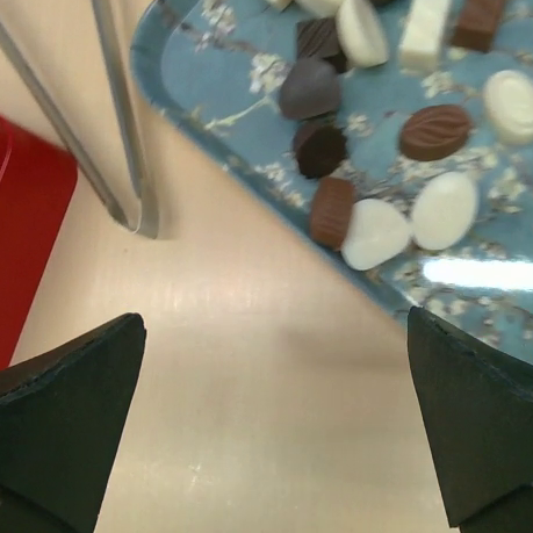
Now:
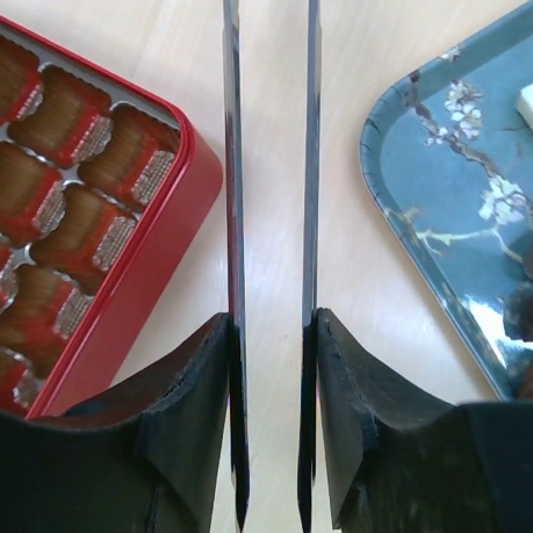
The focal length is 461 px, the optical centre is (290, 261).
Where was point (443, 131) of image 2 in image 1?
[205, 36]
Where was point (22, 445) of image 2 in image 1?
on the gripper
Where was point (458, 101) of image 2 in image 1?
[212, 7]
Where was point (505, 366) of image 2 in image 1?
[304, 208]
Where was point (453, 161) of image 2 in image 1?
[219, 57]
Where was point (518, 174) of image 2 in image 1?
[274, 46]
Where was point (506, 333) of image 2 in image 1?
[298, 180]
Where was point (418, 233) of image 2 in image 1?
[206, 125]
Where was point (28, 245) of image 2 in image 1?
out of view
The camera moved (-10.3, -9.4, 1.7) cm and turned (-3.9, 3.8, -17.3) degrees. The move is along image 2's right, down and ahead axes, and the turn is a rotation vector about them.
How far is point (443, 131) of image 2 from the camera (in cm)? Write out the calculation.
In image 1: (205, 36)
Lens distortion: small
Without the rotation = (205, 36) rotated by (3.9, -3.8, 17.3) degrees = (249, -27)
Parallax in x = 249 - 443 = -194 px
Pixels from centre = 249 - 290 = -41 px
Depth = (focal length * move right - pixels from centre * move ahead) / parallax = (461 * (-10.3) - (-41) * 1.7) / (-194) = (-4748.3 - (-69.7)) / (-194) = -4678.6 / (-194) = 24.1 cm
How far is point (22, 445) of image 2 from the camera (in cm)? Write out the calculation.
In image 1: it moves with the camera, so can't triangulate
Estimated depth ≈ 3.8 cm
